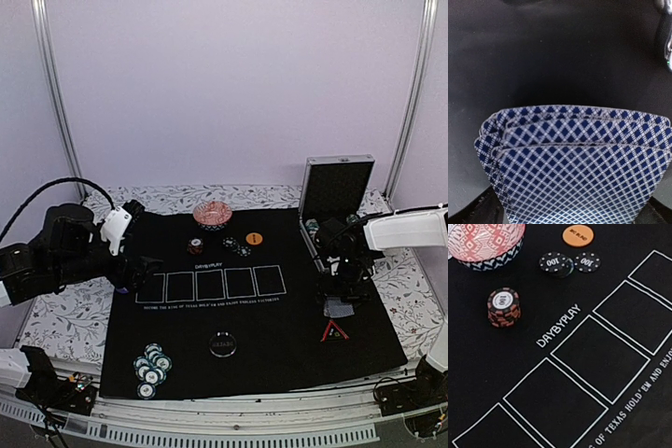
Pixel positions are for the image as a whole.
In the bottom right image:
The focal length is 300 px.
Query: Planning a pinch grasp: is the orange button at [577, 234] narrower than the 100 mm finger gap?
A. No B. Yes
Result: B. Yes
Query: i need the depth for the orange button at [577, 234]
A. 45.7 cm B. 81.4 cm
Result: A. 45.7 cm
